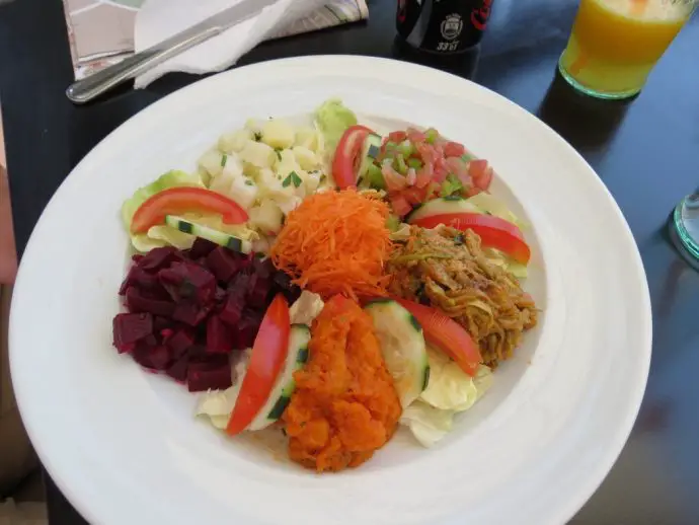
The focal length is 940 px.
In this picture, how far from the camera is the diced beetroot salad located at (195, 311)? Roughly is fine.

46 cm

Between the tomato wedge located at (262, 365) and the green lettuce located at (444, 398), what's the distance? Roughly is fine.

9 cm

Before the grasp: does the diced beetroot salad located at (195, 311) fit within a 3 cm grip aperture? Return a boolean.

false

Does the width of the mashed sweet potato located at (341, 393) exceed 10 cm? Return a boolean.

false

